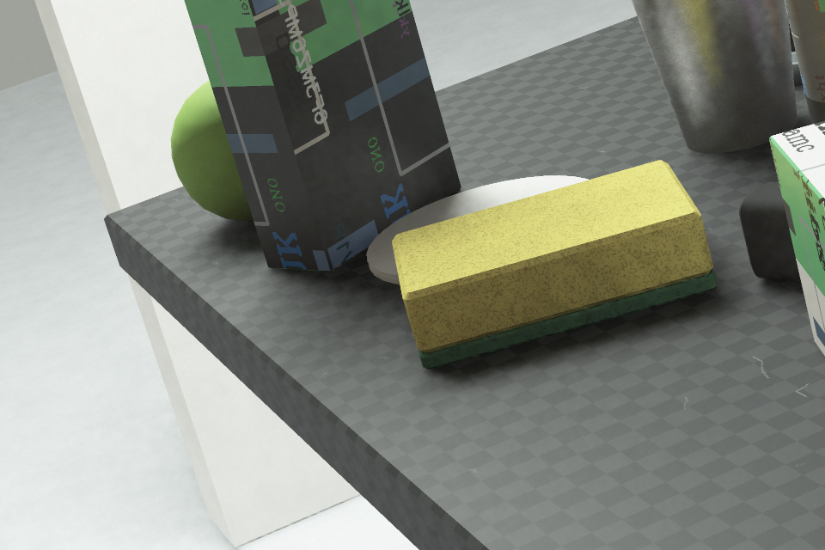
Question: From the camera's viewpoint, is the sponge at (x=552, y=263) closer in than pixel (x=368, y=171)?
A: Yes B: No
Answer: A

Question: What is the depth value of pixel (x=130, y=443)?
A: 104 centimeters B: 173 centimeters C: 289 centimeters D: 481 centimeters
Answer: C

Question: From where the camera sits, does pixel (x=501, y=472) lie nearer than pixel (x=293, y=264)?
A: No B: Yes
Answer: B

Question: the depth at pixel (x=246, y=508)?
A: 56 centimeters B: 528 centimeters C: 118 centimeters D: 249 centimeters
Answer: D

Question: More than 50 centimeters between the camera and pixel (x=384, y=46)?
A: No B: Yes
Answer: B

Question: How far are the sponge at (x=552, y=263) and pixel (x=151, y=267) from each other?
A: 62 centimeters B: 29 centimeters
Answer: B

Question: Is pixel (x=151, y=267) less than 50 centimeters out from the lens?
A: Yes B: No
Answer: B

